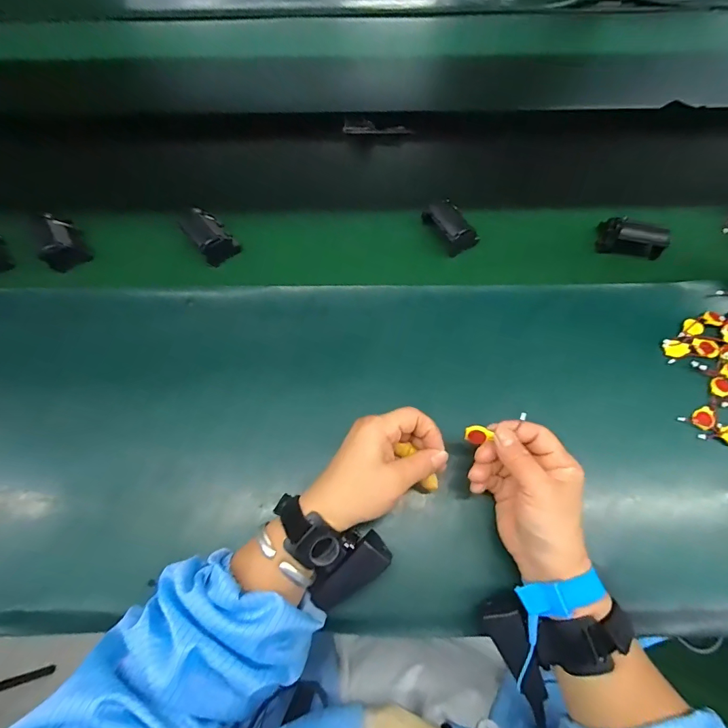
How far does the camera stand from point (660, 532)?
0.368 meters

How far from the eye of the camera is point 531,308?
451 millimetres

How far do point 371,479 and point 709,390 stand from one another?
0.389 meters

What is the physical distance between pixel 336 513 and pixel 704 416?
1.295 feet

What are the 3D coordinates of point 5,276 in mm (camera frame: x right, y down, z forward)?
(-470, -114, 516)

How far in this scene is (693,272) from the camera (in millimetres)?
489

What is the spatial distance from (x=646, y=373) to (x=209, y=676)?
490mm

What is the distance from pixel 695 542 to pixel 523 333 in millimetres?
250

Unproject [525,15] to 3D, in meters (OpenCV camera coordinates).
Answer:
(0.306, -0.657, 0.743)

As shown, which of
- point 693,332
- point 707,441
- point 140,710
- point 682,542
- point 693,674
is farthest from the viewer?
point 693,674

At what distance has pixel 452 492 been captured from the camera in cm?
38.7

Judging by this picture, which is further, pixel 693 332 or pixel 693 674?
pixel 693 674

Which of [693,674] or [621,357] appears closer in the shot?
[621,357]

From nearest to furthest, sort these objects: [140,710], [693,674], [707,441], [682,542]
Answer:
[140,710] → [682,542] → [707,441] → [693,674]

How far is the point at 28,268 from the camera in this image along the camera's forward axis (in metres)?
0.532

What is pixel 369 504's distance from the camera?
0.311 m

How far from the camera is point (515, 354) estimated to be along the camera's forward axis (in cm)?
43.9

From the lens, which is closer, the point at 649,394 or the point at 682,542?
the point at 682,542

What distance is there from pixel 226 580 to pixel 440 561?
19.2 cm

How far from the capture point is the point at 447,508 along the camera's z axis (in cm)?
38.3

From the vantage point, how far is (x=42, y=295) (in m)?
0.469

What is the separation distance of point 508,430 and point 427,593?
167mm

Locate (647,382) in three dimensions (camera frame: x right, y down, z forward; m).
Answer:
(0.308, 0.020, 0.427)
